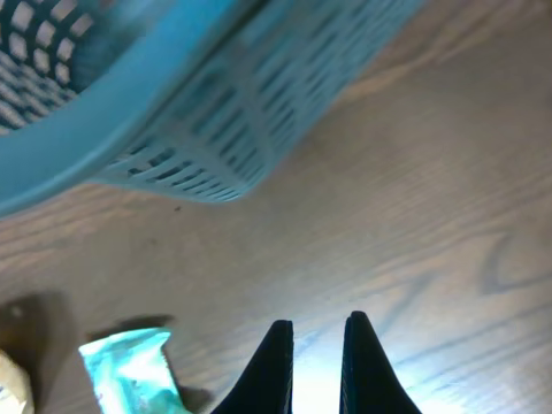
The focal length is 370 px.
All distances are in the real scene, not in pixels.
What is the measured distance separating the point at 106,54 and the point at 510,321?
46.1 cm

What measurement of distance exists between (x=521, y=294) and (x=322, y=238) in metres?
0.186

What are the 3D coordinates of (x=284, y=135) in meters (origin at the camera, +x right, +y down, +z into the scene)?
(0.007, -0.054, 0.283)

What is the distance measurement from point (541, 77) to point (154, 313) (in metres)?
0.442

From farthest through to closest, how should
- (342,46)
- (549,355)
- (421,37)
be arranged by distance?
(421,37) → (549,355) → (342,46)

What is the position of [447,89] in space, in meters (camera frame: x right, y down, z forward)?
(0.172, -0.118, 0.363)

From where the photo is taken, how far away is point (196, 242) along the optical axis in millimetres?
367

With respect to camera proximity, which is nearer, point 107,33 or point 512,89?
point 512,89

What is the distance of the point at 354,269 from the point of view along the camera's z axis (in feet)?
1.131

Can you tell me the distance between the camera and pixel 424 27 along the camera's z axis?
37.7cm

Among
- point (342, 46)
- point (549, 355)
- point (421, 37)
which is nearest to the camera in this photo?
point (342, 46)

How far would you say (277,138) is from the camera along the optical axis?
0.895ft

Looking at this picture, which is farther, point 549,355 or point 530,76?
point 530,76

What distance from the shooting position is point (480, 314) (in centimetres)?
32.5

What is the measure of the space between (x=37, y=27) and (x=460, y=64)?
394mm

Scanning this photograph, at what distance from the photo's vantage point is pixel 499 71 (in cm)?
36.0

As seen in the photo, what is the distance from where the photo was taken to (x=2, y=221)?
39.5 centimetres

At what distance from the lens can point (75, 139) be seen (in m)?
0.089

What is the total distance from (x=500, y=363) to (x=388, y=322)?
0.103m

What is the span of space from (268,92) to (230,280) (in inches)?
8.39

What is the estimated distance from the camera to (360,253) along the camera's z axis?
34.6 cm

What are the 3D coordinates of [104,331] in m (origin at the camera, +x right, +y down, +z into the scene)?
(-0.163, 0.119, 0.362)
